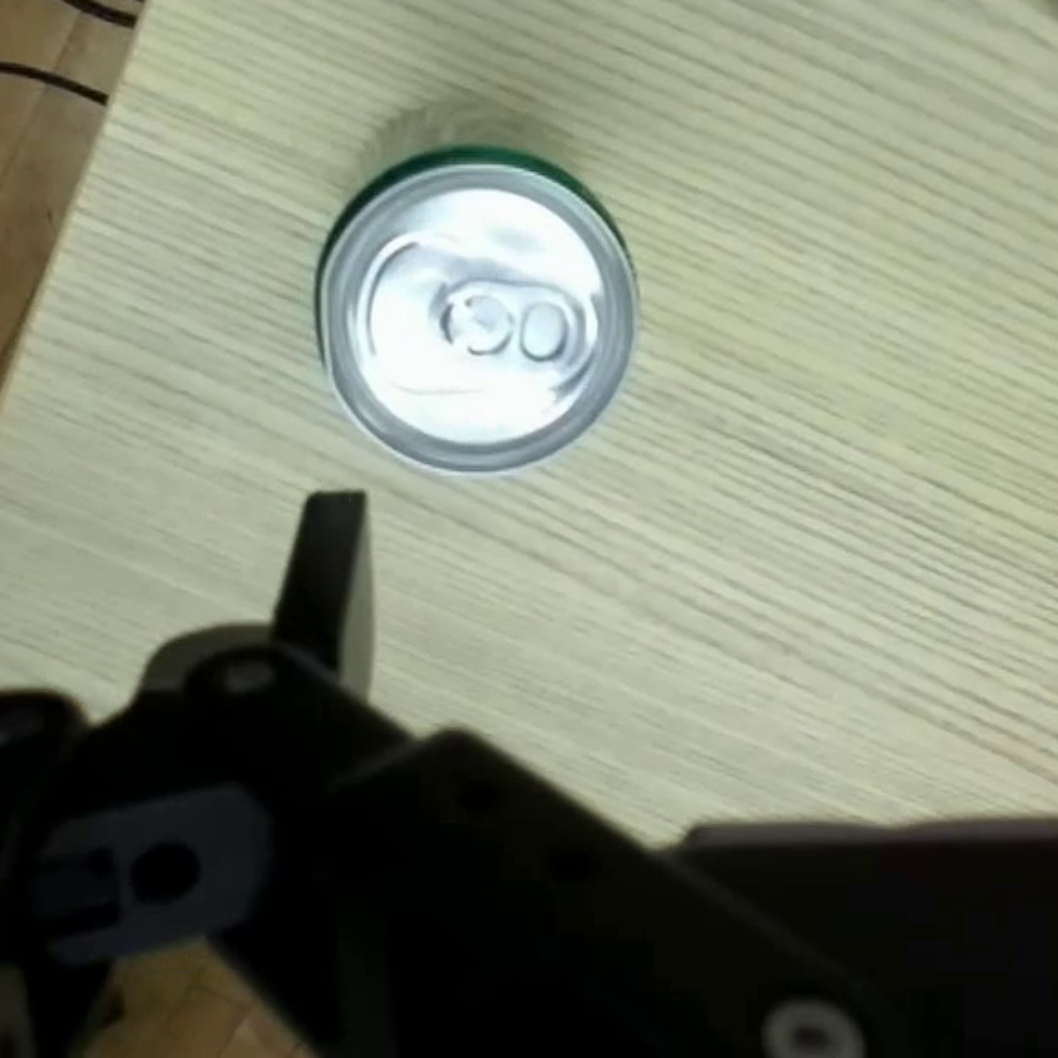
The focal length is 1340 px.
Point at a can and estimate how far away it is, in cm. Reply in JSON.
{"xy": [479, 287], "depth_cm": 22.3}
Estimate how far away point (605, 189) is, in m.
0.32
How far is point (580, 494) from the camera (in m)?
0.35
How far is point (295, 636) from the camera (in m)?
0.13
